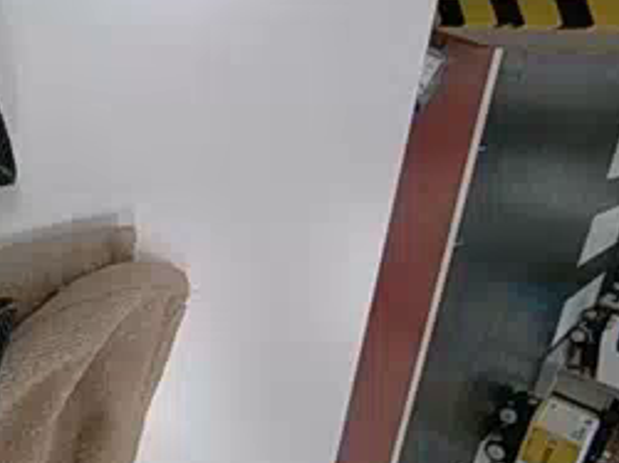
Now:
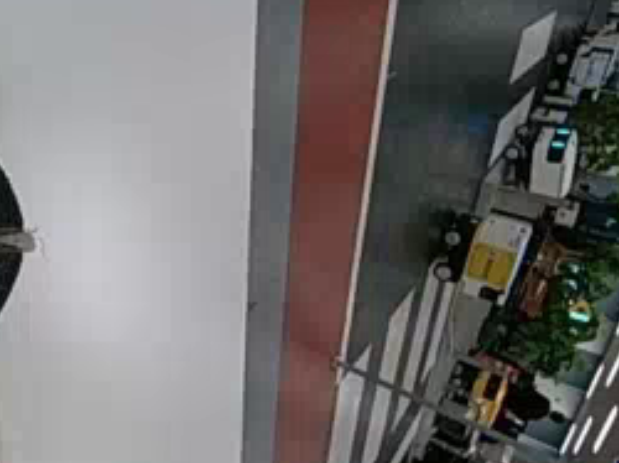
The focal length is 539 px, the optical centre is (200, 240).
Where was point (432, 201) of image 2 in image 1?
[488, 373]
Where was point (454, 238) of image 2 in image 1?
[510, 416]
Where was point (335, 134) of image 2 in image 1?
[397, 292]
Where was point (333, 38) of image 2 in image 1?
[405, 203]
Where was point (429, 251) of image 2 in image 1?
[482, 425]
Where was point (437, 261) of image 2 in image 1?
[489, 437]
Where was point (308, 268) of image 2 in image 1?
[353, 422]
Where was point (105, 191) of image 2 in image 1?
[251, 357]
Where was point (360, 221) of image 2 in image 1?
[412, 382]
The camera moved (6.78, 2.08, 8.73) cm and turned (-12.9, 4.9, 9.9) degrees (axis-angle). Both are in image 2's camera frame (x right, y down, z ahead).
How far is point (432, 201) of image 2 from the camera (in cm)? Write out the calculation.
Same point in image 1: (488, 373)
Lens distortion: small
Without the rotation = (488, 373) rotated by (12.9, -4.9, -9.9) degrees = (434, 203)
Parallax in x = 434 - 432 = 2 px, too small to triangulate
Estimated depth ≈ 446.8 cm
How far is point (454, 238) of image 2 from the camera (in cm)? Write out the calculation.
Same point in image 1: (510, 416)
Lens distortion: small
Without the rotation = (510, 416) rotated by (12.9, -4.9, -9.9) degrees = (455, 238)
Parallax in x = 455 - 454 = 1 px, too small to triangulate
Estimated depth ≈ 508.3 cm
